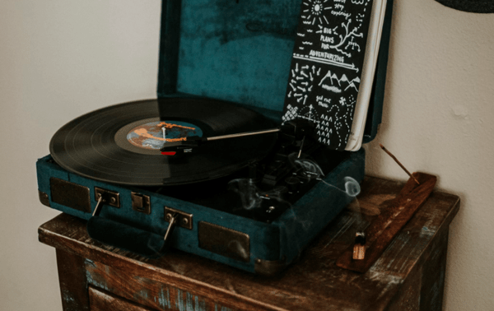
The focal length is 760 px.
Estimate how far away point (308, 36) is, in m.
1.070
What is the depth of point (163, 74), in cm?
123.1
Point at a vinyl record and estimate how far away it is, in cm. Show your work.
Position in the image: (143, 139)
Edge pixels: (49, 147), (275, 134)
Size in pixels = sqrt((275 - 49)^2 + (147 - 134)^2) = 226 px
Physical size ≈ 30.8 cm
Depth = focal length * physical size / size in pixels = 760 * 30.8 / 226 = 103.6 cm
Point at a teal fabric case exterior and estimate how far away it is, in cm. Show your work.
Position in the image: (258, 234)
Edge pixels: (48, 204), (328, 221)
Size in pixels = sqrt((328 - 48)^2 + (221 - 204)^2) = 281 px
Physical size ≈ 34.1 cm
Depth = focal length * physical size / size in pixels = 760 * 34.1 / 281 = 92.2 cm
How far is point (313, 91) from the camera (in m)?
1.075
